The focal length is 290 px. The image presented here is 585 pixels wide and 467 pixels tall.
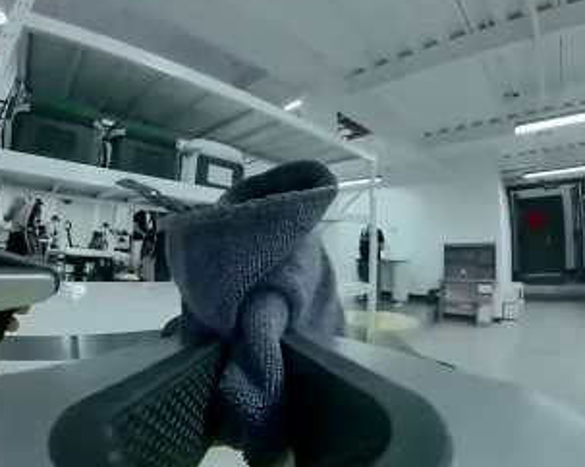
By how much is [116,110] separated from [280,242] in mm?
1447

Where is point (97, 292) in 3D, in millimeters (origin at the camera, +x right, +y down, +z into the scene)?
(-728, 246, 967)

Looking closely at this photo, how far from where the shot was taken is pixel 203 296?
99 mm

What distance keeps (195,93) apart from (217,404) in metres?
1.172

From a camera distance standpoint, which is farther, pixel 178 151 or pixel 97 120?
pixel 178 151

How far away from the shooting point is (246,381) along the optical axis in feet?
0.300

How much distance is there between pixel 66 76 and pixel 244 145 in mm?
1048

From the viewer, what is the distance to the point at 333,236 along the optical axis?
7.322ft

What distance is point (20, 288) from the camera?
6.81 inches

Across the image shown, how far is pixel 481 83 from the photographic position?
2.498 meters

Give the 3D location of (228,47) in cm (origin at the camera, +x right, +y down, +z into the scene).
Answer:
(-41.9, -127.5, 171.2)

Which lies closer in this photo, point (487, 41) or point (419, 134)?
point (487, 41)

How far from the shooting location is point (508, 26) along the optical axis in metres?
1.600

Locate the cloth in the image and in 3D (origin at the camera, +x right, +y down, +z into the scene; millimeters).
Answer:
[251, 274], at (-13, 14, 98)

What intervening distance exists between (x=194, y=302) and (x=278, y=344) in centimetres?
3.3

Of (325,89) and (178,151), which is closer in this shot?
(178,151)

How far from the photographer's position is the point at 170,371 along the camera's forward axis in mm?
74

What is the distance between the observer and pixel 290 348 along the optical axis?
93 mm
